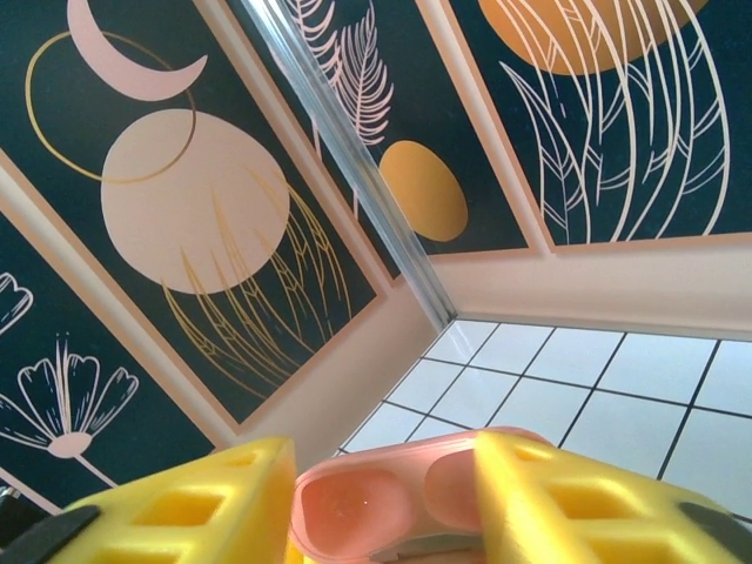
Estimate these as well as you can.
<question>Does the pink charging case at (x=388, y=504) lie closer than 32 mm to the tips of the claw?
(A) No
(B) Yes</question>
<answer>(B) Yes</answer>
